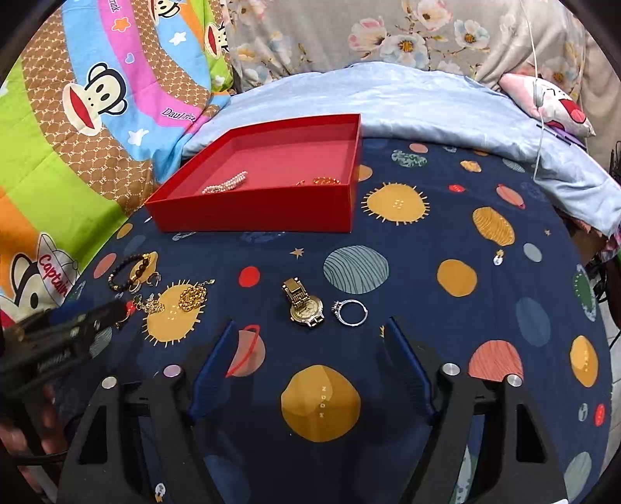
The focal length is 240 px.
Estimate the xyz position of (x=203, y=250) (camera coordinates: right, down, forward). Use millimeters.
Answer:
(-110, -11, 228)

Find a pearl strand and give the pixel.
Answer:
(227, 183)

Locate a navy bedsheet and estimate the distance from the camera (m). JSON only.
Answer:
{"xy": [446, 216], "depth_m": 0.209}

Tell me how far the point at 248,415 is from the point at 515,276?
22.8 centimetres

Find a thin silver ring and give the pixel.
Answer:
(351, 312)

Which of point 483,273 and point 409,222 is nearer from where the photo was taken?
point 483,273

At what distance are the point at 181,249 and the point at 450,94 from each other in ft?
2.823

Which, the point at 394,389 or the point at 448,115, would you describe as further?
the point at 448,115

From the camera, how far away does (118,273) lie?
23.3 centimetres

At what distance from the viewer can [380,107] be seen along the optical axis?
1.317 feet

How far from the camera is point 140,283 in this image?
212 millimetres

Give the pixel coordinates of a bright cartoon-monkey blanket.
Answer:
(89, 116)

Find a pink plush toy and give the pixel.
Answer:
[559, 104]

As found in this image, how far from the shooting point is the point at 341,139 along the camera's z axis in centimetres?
36.2

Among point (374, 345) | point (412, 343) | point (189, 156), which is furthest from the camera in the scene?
point (189, 156)

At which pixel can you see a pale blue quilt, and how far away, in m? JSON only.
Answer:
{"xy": [408, 101], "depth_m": 0.447}

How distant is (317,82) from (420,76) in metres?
0.431

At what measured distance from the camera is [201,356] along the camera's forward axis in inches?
3.16

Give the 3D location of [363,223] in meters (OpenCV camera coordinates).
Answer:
(0.047, -0.035, 0.217)

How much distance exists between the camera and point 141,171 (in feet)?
1.248

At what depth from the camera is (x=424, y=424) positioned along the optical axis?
0.333 ft

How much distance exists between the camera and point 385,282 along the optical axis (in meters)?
0.172

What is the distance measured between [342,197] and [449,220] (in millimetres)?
113
